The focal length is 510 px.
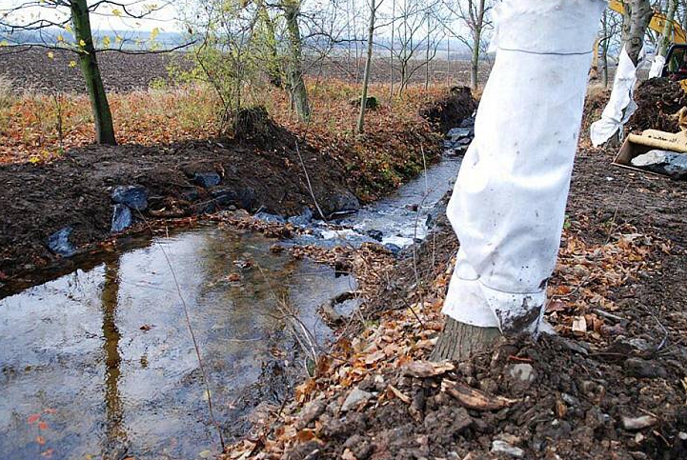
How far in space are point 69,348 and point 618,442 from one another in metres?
5.07

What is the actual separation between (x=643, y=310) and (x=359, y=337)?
2208 millimetres

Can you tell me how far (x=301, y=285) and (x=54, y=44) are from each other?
670cm

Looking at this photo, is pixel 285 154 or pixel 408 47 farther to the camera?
pixel 408 47

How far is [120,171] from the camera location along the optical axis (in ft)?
30.3

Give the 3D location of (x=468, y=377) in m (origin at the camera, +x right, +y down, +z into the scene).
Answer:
(0.63, 0.74, 2.55)

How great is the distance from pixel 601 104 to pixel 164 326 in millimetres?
16713

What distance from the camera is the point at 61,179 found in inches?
337

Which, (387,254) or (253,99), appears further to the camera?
(253,99)

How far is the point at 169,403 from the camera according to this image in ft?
14.7

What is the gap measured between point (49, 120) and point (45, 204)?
4.41m

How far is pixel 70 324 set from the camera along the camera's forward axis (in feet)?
18.8

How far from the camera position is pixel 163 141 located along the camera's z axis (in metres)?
11.1

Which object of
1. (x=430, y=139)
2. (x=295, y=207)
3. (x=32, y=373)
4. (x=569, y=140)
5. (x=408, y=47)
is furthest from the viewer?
(x=408, y=47)

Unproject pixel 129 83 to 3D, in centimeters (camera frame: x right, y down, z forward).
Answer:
(-831, -569, 1985)

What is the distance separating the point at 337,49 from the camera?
51.3ft

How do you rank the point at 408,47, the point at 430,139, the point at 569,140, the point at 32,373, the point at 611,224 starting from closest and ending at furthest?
the point at 569,140, the point at 32,373, the point at 611,224, the point at 430,139, the point at 408,47

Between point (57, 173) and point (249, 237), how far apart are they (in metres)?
3.47

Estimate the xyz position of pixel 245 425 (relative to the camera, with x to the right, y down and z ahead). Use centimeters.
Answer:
(-80, 159, 415)

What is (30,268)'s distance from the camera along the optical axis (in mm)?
7110

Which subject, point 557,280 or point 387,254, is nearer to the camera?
point 557,280

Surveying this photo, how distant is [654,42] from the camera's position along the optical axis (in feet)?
85.9

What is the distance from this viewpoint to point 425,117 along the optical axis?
63.3 feet
